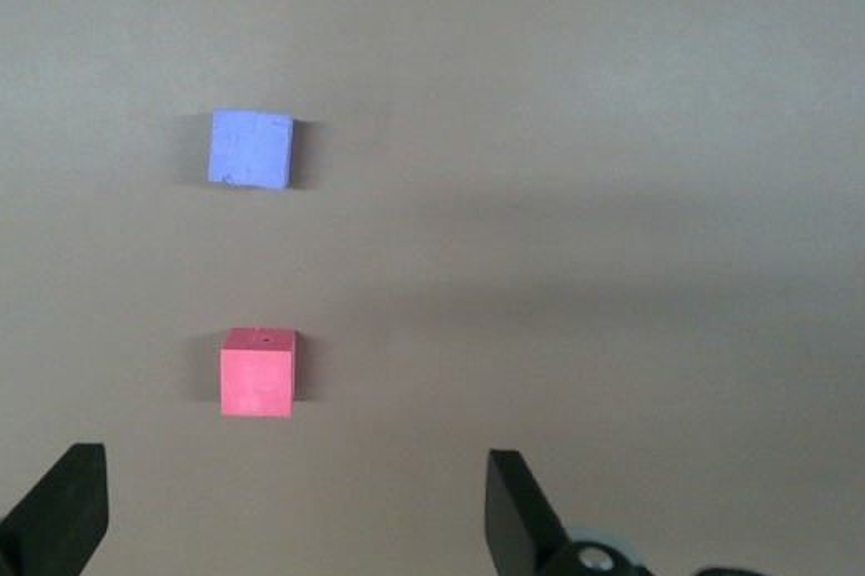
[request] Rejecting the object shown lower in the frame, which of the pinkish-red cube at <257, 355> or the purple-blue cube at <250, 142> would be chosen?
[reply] the purple-blue cube
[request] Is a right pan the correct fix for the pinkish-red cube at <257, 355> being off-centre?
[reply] no
